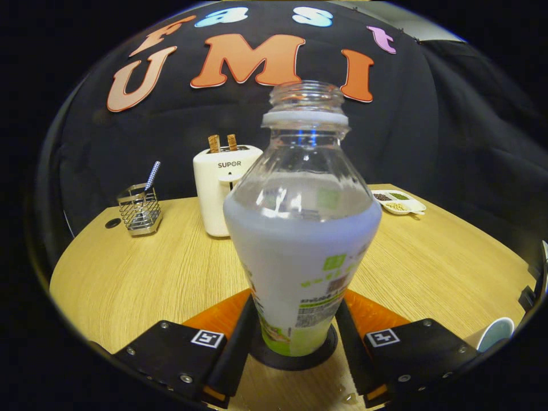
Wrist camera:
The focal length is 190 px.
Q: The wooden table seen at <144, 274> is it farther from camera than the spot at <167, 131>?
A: nope
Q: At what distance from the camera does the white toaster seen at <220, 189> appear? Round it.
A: 28cm from the camera.
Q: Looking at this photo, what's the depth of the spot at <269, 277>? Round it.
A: It's roughly 7cm from the lens.
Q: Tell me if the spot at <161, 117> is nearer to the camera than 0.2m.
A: nope
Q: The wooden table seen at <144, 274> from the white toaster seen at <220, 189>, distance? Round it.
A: Somewhere around 20cm.
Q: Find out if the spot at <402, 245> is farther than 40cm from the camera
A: nope
